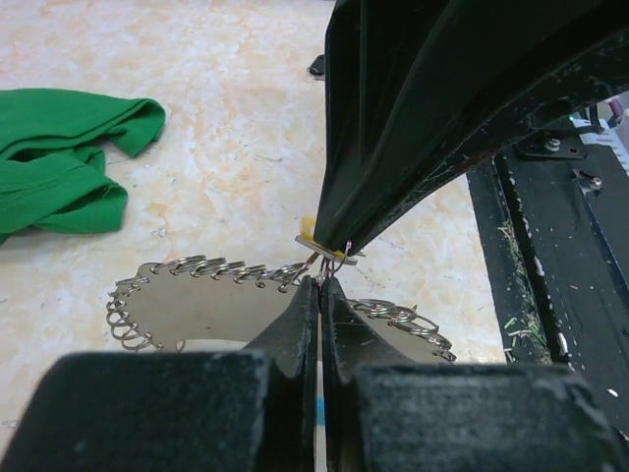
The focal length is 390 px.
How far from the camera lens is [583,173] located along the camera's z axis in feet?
1.179

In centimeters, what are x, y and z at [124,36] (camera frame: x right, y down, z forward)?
(-25.5, -26.1, 49.7)

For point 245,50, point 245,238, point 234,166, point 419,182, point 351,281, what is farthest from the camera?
point 245,50

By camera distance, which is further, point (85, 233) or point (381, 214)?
point (85, 233)

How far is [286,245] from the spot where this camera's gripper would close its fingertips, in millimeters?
165

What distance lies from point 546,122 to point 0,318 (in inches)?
13.37

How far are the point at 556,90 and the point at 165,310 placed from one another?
0.572 feet

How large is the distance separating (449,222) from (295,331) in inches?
10.62

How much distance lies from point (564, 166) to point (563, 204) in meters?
0.051

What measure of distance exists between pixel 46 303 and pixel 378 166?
0.921ft

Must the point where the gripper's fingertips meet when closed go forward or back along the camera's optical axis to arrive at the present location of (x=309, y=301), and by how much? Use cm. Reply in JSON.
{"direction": "back", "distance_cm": 3.4}

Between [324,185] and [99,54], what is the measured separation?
479 mm

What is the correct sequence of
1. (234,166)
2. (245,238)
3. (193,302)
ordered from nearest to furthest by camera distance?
(193,302) < (245,238) < (234,166)

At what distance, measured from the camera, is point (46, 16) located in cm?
52.3

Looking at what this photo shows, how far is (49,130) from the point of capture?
0.329 metres

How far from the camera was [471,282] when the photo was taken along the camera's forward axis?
11.66 inches

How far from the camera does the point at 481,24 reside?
0.071 meters

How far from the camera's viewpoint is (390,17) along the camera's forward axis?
10.8 cm

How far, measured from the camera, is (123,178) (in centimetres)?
34.9

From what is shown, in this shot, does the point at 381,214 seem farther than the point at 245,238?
No

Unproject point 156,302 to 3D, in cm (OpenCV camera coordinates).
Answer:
(-7.7, 3.1, 18.1)

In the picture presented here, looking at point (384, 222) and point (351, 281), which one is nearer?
point (384, 222)

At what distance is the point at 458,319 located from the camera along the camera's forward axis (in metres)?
0.278

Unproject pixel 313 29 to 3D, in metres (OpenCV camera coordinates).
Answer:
(-0.009, -0.283, 0.523)

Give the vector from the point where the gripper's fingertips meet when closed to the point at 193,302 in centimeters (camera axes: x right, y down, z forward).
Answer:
(-6.0, 1.2, 3.0)

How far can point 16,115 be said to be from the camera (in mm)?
333

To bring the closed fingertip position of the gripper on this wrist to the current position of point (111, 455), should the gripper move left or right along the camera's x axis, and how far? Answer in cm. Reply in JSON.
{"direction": "left", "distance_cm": 1.7}
